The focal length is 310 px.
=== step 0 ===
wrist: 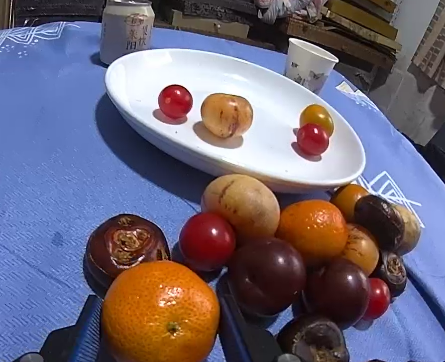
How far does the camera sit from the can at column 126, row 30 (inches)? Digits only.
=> 12.8
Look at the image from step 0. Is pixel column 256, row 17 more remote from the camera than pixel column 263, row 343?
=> yes
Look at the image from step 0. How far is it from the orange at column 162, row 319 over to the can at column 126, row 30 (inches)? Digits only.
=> 13.3
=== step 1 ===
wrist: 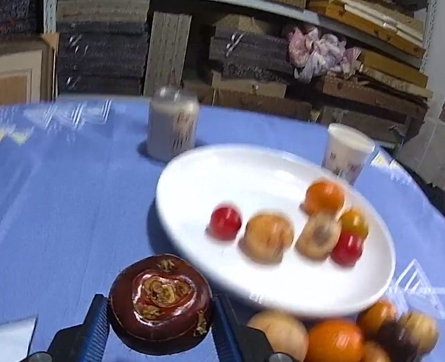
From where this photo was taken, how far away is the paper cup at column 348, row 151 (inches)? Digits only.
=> 15.3
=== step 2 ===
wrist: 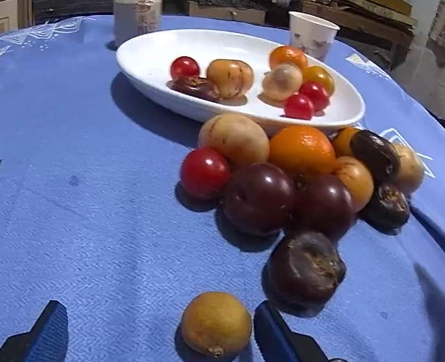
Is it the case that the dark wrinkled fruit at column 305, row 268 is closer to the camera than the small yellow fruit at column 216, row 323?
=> no
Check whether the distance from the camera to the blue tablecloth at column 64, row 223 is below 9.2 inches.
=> yes
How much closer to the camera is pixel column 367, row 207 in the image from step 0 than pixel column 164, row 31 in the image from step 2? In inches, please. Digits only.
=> 6.8
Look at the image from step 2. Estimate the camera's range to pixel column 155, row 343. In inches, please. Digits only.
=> 4.5
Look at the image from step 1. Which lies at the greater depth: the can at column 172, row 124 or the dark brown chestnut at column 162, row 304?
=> can
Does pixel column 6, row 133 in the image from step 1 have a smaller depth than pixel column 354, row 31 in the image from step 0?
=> yes
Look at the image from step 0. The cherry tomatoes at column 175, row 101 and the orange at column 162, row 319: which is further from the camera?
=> cherry tomatoes
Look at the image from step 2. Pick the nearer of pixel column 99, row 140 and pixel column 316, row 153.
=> pixel column 316, row 153
